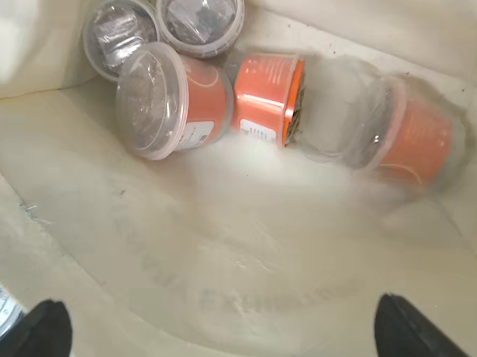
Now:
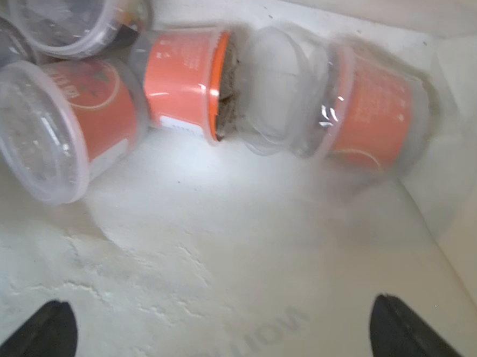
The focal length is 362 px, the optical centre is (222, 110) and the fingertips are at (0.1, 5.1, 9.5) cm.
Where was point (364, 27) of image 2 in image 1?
[413, 69]
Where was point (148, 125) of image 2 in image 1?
[229, 125]
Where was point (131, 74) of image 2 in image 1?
[227, 78]
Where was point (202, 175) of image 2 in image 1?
[266, 173]
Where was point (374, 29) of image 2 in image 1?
[422, 72]
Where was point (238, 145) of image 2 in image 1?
[298, 153]
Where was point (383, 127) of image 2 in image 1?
[426, 149]
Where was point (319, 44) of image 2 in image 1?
[377, 77]
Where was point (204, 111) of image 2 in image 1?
[281, 117]
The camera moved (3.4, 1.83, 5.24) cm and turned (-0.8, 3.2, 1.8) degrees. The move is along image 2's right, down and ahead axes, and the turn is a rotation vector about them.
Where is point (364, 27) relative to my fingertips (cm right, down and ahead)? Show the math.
In image 1: (413, 69)
Lens distortion: small, but non-square pixels can throw off triangulation
Estimated depth ≈ 24.6 cm
Right of the camera ≈ 9.7 cm
Down from the camera ≈ -5.2 cm
From the fingertips = (right, down, depth) − fingertips = (9.7, -5.2, 24.6) − (0.1, 5.1, 9.5) = (9.6, -10.3, 15.1) cm
Is that point where the fingertips would close? no
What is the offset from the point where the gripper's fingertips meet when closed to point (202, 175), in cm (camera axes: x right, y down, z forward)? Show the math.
In image 1: (266, 173)
Lens distortion: small
Without the rotation = (266, 173) rotated by (0.8, -3.2, -1.8) degrees = (247, 166)
Disparity in x = 247 − 202 = 45 px
Pixels from centre = 247 − 222 = 25 px
Depth = (focal length × move right − pixels from centre × move ahead) / disparity = (362 × 3.4 − 25 × 5.24) / 45 = (1230.8 − 131) / 45 = 1099.8 / 45 = 24.4 cm
Right of the camera ≈ -1.3 cm
Down from the camera ≈ 4.1 cm
From the fingertips = (right, down, depth) − fingertips = (-1.3, 4.1, 24.4) − (0.1, 5.1, 9.5) = (-1.4, -1.0, 14.9) cm
Is that point where the fingertips would close? no
